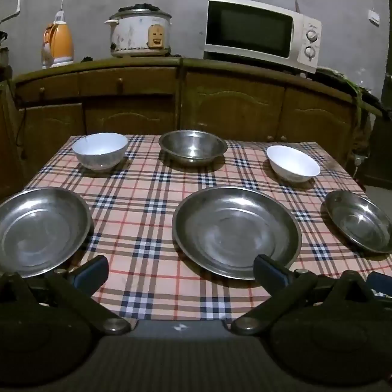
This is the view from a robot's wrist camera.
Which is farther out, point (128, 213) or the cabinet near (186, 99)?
I think the cabinet near (186, 99).
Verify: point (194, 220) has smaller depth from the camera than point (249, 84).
Yes.
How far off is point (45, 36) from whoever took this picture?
Roughly 24.0in.
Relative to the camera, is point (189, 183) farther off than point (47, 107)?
No.
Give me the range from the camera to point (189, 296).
It's roughly 10.7in from the lens.
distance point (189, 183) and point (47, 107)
It's about 29.2in.
